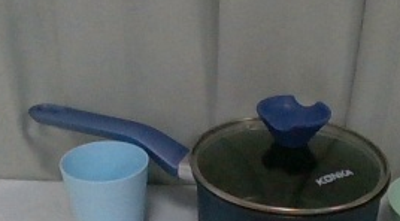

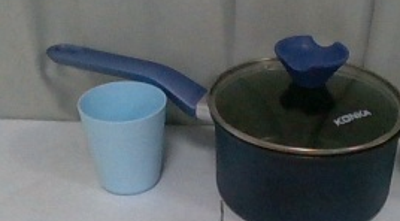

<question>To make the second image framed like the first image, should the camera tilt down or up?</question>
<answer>Up.</answer>
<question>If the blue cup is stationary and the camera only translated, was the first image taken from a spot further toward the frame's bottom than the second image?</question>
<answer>No.</answer>
